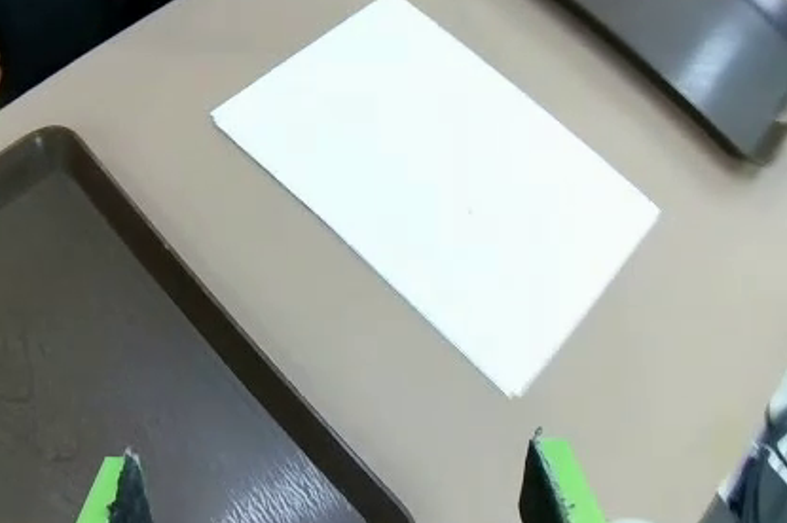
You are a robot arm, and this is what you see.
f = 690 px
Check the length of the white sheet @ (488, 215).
About 11.9 in
